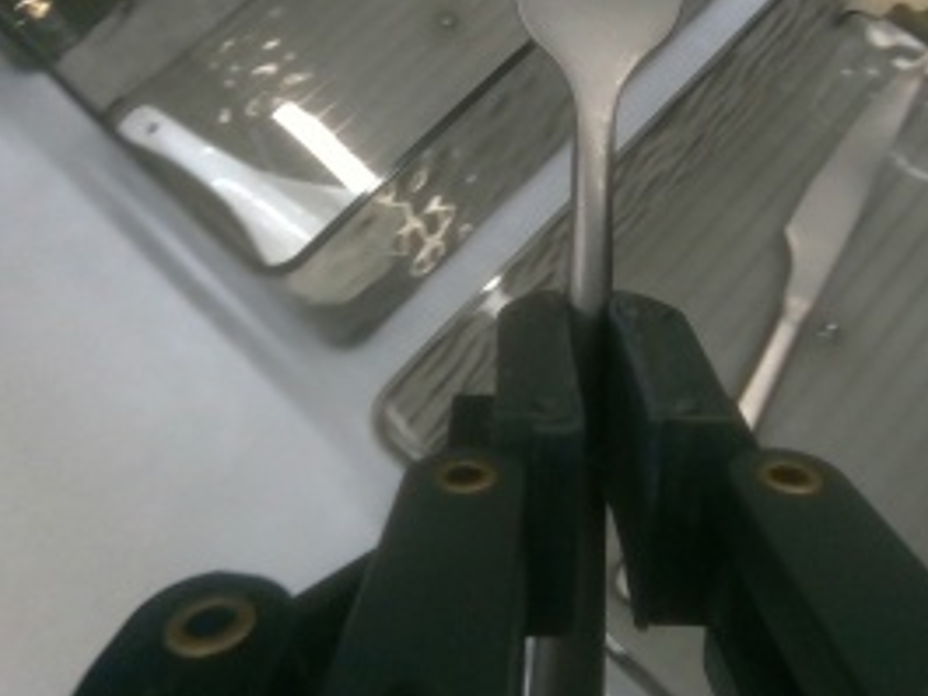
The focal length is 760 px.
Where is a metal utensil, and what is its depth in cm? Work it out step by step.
Location: (831, 208)
Opposite edges: (791, 218), (844, 244)
Size in the image = √((844 − 791)² + (244 − 218)²) = 59 px
Real size ≈ 2.1 cm
Distance from the camera = focal length × real size / size in the image = 760 × 2.1 / 59 = 27.1 cm
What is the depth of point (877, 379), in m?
0.260
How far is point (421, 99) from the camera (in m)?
0.304
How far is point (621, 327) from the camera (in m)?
0.085
